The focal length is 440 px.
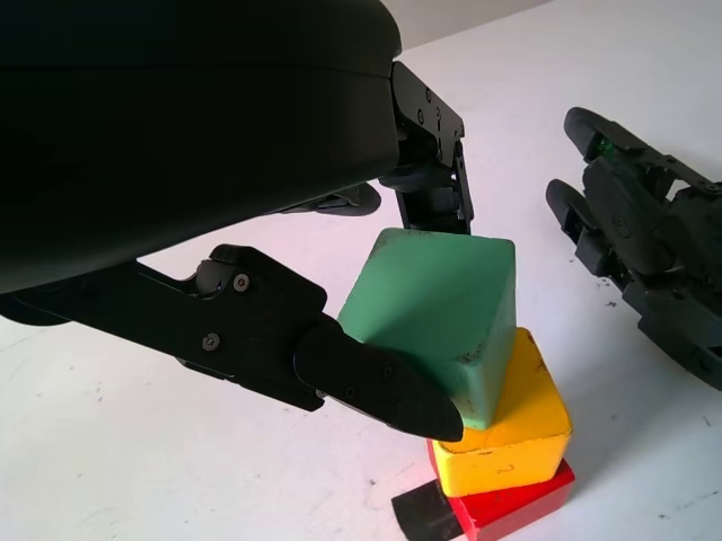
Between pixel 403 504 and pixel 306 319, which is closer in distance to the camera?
pixel 306 319

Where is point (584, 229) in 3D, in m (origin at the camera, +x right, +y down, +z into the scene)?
(0.121, -0.020, 0.237)

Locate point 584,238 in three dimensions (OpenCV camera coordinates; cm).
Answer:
(12.0, -1.5, 23.6)

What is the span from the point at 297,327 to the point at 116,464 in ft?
0.819

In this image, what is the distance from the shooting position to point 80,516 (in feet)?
0.836

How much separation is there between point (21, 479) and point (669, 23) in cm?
66.9

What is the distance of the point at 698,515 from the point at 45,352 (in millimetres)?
422

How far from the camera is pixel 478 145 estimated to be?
0.383 m

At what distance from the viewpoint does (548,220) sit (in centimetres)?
32.3

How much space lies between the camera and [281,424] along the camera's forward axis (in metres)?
0.265

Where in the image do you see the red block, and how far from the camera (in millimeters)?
(514, 504), 187 millimeters

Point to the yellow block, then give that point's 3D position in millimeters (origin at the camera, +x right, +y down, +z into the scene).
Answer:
(508, 433), at (53, 60, 157)

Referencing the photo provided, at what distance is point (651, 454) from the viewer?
22.3 cm

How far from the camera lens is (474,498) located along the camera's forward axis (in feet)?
0.618

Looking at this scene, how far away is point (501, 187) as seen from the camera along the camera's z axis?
34.9 centimetres

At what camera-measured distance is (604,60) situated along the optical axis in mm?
425

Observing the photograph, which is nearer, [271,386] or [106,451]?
[271,386]

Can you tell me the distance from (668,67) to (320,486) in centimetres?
46.0

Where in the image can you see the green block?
(434, 315)

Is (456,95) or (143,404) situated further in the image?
(456,95)
